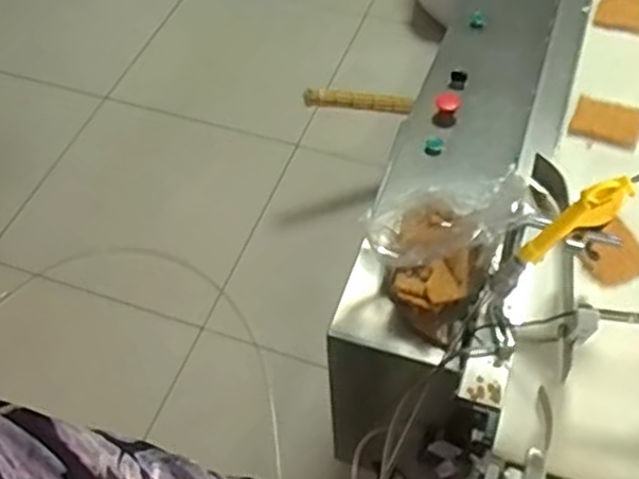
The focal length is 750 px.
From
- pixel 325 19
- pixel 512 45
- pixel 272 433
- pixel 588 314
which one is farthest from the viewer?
pixel 325 19

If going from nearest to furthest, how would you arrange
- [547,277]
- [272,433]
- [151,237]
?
[547,277] < [272,433] < [151,237]

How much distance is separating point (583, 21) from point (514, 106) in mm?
160

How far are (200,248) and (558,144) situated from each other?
1.316 meters

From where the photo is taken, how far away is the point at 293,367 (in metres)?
1.650

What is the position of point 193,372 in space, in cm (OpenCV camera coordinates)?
(-26.3, 27.7, 155.8)

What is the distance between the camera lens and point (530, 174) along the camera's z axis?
929 mm

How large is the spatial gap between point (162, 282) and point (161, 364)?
0.188m

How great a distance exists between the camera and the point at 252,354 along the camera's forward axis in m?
1.562

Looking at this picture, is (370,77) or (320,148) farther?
(370,77)

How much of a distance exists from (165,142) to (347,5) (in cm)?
83.8

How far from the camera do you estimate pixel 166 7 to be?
2.194 metres

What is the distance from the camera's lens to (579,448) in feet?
2.407

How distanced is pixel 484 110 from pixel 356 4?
1405 millimetres

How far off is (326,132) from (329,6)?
75.6cm

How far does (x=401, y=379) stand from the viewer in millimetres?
1019

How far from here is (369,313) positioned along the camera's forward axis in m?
0.962

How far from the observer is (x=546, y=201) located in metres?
0.925

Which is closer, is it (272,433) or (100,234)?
(272,433)

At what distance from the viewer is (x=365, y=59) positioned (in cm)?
211.7

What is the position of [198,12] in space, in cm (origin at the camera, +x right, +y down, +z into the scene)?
(-36.3, -68.3, 222.8)

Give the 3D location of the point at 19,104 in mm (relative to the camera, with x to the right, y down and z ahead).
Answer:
(-787, -355, 1945)

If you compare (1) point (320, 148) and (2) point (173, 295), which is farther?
(1) point (320, 148)
